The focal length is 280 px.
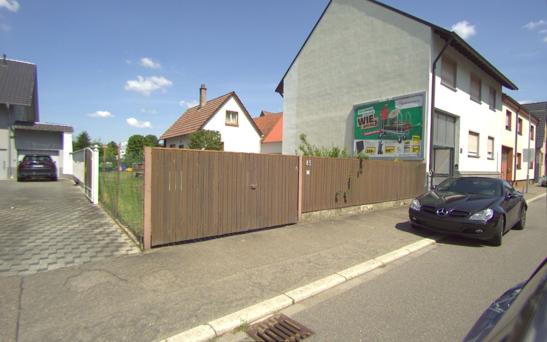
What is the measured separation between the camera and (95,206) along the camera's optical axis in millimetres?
8548

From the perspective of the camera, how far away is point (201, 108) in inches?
923

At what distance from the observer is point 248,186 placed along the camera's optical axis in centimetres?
594

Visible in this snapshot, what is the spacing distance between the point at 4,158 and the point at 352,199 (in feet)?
81.6

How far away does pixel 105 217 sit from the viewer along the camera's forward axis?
701cm

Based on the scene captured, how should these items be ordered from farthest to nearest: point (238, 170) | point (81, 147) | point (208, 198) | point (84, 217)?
point (81, 147) → point (84, 217) → point (238, 170) → point (208, 198)

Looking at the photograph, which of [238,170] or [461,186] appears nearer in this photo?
[238,170]

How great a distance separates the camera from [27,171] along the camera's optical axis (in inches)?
683

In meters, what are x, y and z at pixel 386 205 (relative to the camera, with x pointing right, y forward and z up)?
(4.03, 9.78, -1.25)

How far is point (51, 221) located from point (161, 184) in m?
3.64

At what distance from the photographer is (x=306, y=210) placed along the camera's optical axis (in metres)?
7.13

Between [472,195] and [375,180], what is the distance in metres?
3.12

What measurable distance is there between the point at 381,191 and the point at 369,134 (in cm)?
552

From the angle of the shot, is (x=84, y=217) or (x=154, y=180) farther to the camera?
(x=84, y=217)

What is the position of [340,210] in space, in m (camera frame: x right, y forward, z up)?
(2.00, 8.01, -1.17)

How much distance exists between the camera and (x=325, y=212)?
757 centimetres

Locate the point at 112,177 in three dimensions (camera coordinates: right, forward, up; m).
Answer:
(-4.14, 7.43, -0.24)

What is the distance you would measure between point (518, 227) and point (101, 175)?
11970mm

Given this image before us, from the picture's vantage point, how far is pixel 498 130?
1909 centimetres

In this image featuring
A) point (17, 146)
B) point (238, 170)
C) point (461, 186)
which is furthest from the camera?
point (17, 146)

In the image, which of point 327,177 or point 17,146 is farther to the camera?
point 17,146

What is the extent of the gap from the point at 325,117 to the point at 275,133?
14.5 meters

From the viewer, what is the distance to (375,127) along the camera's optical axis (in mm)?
14057
